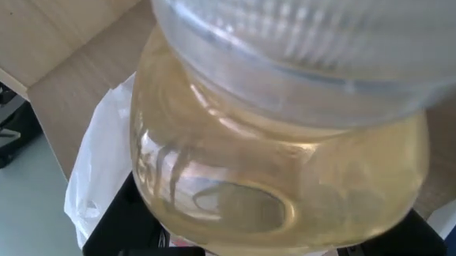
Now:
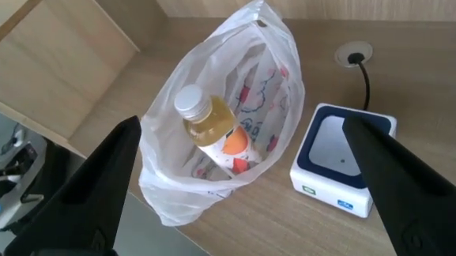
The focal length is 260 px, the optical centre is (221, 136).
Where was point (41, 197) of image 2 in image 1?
[17, 134]
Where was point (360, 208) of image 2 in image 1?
out of view
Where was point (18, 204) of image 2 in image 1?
out of view
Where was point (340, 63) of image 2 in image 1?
out of view
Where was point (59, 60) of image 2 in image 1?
out of view
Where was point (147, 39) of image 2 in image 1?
out of view
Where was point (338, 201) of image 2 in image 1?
out of view
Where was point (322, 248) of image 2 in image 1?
out of view
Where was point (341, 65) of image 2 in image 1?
out of view
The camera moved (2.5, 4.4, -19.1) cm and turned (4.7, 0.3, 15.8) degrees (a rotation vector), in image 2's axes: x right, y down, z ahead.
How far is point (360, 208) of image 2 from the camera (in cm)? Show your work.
Same point in image 1: out of view, so can't triangulate
Depth by eye ~ 29.3 cm
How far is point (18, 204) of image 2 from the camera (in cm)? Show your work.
Same point in image 1: out of view, so can't triangulate
Depth by eye ~ 159.4 cm
